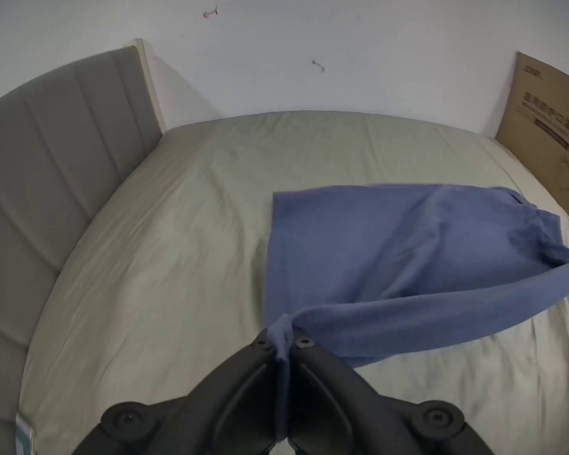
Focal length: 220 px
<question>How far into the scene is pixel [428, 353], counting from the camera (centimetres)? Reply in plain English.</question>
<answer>The z-distance from the camera to pixel [428, 353] is 18.1 cm.</answer>
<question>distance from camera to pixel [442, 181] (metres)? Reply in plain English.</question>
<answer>The distance between the lens and pixel [442, 181] is 0.394 m.</answer>
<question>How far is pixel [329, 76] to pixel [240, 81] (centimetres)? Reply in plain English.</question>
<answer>The vector from pixel [329, 76] to pixel [240, 81] has a length of 30.0 cm.</answer>
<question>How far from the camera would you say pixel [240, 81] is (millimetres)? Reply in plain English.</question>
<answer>Pixel [240, 81] sits 643 mm from the camera.</answer>
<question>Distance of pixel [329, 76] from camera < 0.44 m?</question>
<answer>No.</answer>
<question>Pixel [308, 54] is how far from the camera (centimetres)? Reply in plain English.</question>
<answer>Pixel [308, 54] appears at a camera distance of 57.8 cm.</answer>
